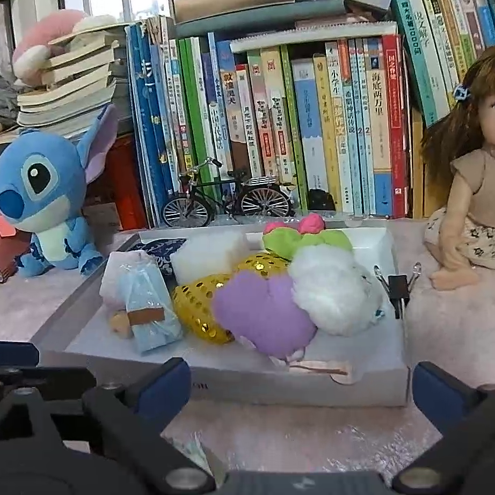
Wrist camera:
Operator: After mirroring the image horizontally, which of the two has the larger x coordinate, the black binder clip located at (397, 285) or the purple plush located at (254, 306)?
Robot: The purple plush
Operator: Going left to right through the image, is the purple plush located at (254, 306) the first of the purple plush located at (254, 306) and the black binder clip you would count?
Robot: Yes
